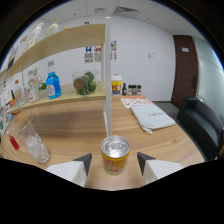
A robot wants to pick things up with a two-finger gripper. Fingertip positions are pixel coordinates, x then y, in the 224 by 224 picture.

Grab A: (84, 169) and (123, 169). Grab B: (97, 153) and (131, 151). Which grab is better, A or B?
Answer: B

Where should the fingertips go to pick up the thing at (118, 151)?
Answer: [[97, 153], [133, 154]]

